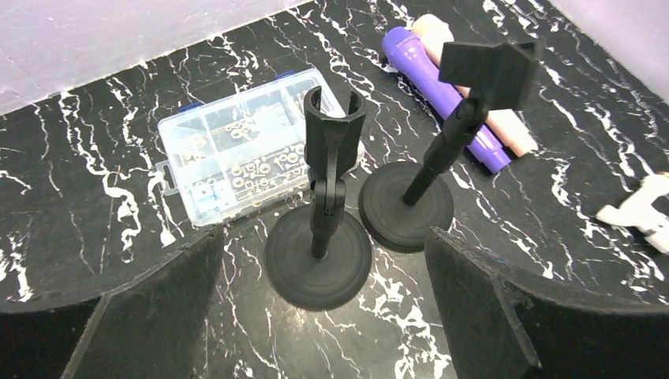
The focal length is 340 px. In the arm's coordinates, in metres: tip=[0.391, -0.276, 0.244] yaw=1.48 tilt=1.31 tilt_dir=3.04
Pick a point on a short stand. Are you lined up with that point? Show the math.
Short stand: pixel (316, 250)
Spot straight below the gripper: (313, 301)
Gap right in the picture ≈ 0.002 m
Gap up in the picture ≈ 0.041 m
Picture right, in the arm's axes = (cos(yaw), sin(yaw)) = (cos(1.48), sin(1.48)) = (0.091, 0.996)
Picture up, in the arm's axes = (-sin(yaw), cos(yaw)) = (-0.996, 0.091)
Move = gap right × picture right + gap up × picture up = 0.002 × (0.091, 0.996) + 0.041 × (-0.996, 0.091) = (-0.041, 0.006) m
New position = tip + move = (0.391, -0.276) + (-0.041, 0.006) = (0.350, -0.270) m
Length of the move = √((-0.041)² + 0.006²) = 0.041 m
Lined up (within 0.02 m)? 0.041 ≥ 0.02, so no
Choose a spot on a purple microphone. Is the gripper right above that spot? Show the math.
Purple microphone: pixel (402, 46)
Spot straight below the gripper: (313, 301)
Gap right in the picture ≈ 0.111 m
Gap up in the picture ≈ 0.314 m
Picture right, in the arm's axes = (cos(yaw), sin(yaw)) = (cos(1.48), sin(1.48)) = (0.091, 0.996)
Picture up, in the arm's axes = (-sin(yaw), cos(yaw)) = (-0.996, 0.091)
Move = gap right × picture right + gap up × picture up = 0.111 × (0.091, 0.996) + 0.314 × (-0.996, 0.091) = (-0.303, 0.139) m
New position = tip + move = (0.391, -0.276) + (-0.303, 0.139) = (0.088, -0.137) m
Length of the move = √((-0.303)² + 0.139²) = 0.333 m
Lined up (within 0.02 m)? 0.333 ≥ 0.02, so no
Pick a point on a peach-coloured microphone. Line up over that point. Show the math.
Peach-coloured microphone: pixel (431, 29)
Spot straight below the gripper: (313, 301)
Gap right in the picture ≈ 0.152 m
Gap up in the picture ≈ 0.347 m
Picture right, in the arm's axes = (cos(yaw), sin(yaw)) = (cos(1.48), sin(1.48)) = (0.091, 0.996)
Picture up, in the arm's axes = (-sin(yaw), cos(yaw)) = (-0.996, 0.091)
Move = gap right × picture right + gap up × picture up = 0.152 × (0.091, 0.996) + 0.347 × (-0.996, 0.091) = (-0.332, 0.183) m
New position = tip + move = (0.391, -0.276) + (-0.332, 0.183) = (0.059, -0.093) m
Length of the move = √((-0.332)² + 0.183²) = 0.379 m
Lined up already (within 0.02 m)? 0.379 ≥ 0.02, so no
